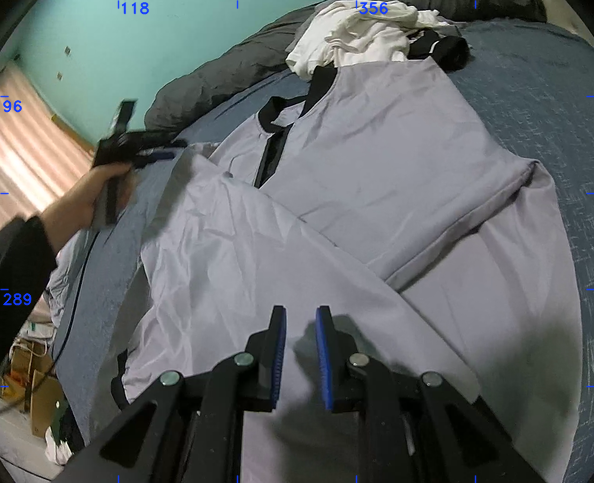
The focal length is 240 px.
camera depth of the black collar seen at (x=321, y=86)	0.315 meters
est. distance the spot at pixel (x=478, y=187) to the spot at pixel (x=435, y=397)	0.129 meters
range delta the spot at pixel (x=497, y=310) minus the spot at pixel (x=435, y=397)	0.040 meters
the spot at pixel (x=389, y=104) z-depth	0.212 meters
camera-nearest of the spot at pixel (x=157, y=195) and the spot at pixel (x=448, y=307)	the spot at pixel (x=448, y=307)
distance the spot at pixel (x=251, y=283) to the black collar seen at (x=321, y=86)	0.319 meters
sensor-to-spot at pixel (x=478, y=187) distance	0.118 meters
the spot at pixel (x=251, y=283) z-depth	0.162 meters
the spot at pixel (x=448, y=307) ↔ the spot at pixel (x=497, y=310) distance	0.030 meters
